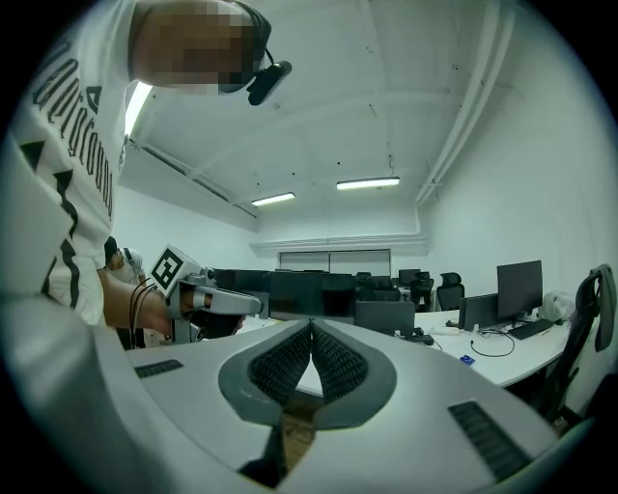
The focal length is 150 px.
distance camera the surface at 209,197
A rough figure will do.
346cm

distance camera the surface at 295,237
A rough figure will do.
448cm

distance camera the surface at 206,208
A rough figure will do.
336cm

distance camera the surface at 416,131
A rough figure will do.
177cm

